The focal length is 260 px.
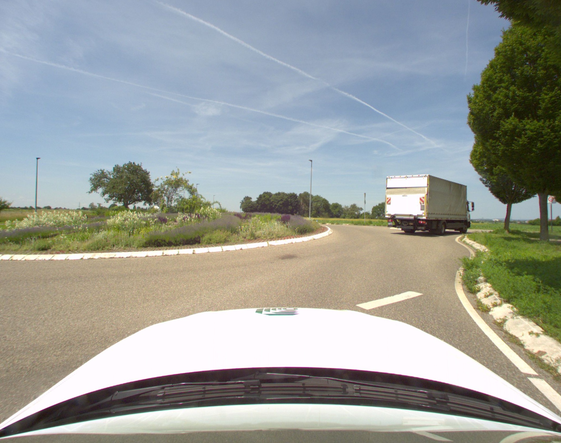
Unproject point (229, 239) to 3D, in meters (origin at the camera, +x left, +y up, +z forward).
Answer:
(2.26, -0.74, 11.23)

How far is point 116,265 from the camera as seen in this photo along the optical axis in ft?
24.4

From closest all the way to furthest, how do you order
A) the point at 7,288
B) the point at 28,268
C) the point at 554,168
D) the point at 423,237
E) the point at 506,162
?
the point at 7,288, the point at 28,268, the point at 554,168, the point at 506,162, the point at 423,237

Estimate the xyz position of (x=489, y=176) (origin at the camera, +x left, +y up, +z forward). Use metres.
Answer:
(-13.04, 2.82, 16.58)

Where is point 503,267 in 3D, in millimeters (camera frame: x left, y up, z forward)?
(-4599, -928, 5570)

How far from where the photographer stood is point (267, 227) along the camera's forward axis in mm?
13325

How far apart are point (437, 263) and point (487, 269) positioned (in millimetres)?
2421

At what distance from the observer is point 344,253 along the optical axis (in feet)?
30.4

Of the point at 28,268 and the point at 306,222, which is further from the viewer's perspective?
the point at 306,222

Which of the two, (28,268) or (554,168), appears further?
(554,168)

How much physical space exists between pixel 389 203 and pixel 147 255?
46.0 feet

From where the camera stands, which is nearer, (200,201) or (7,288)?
(7,288)

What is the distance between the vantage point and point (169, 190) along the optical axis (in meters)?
19.6

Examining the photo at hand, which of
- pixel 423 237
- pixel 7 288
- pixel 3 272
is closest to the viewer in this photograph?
pixel 7 288

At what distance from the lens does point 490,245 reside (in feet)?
32.9

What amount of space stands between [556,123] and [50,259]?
56.0ft

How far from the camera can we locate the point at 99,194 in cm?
5498

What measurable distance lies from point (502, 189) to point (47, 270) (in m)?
23.2

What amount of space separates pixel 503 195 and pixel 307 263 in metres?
16.1

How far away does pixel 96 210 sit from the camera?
39.8 m

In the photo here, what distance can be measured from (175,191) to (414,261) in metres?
17.6

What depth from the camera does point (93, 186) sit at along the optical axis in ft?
171

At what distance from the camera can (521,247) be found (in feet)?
30.5
